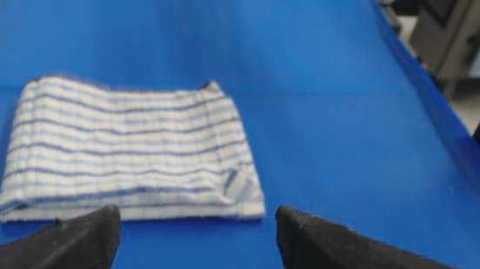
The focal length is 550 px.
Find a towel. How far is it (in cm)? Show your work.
Location: (130, 151)
Opposite edges: (7, 149), (249, 146)
Size in the image = sqrt((249 - 7)^2 + (149 - 146)^2) = 242 px
Physical size: about 18.5 cm
Distance = focal length * physical size / size in the image = 550 * 18.5 / 242 = 42.0 cm
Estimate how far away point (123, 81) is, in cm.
50.8
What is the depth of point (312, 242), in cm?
12.5
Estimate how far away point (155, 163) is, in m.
0.42
